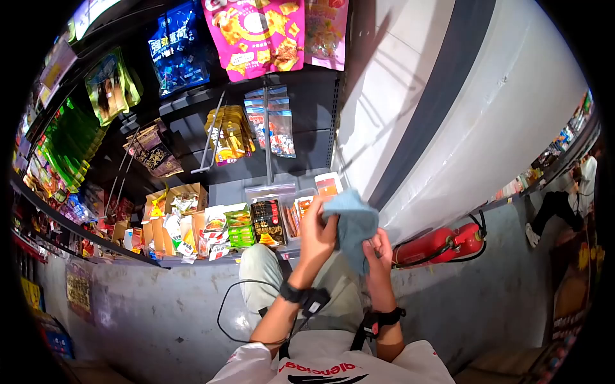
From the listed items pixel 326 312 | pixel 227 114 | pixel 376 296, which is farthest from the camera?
pixel 326 312

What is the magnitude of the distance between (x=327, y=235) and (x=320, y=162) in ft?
2.233

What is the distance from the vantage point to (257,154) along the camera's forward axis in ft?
2.823

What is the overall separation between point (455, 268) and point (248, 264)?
3.761 feet

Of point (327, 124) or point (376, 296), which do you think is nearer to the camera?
point (376, 296)

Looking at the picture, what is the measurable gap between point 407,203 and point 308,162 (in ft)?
2.085

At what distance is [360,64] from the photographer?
470mm

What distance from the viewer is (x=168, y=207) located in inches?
31.69

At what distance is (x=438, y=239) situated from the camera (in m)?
0.584

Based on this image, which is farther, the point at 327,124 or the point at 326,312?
the point at 327,124

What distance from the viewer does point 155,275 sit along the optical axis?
862 mm

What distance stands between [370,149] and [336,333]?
0.578m

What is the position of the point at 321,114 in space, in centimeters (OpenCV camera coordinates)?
(4.1, -32.2, 69.1)

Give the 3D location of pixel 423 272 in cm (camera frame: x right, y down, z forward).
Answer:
(61.0, 39.3, 88.9)

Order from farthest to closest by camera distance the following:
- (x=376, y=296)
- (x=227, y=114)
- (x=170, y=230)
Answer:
(x=170, y=230) > (x=227, y=114) > (x=376, y=296)

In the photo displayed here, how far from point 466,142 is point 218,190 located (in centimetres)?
102.3

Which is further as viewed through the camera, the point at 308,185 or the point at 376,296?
the point at 308,185

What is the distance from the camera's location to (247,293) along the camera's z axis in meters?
0.581

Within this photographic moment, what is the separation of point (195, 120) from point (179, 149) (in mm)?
153

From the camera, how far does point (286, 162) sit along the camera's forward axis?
92.1 cm

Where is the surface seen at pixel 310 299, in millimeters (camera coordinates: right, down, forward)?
(0, 186, 335)

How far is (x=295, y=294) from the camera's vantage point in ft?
1.105

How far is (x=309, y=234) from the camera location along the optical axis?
13.42 inches
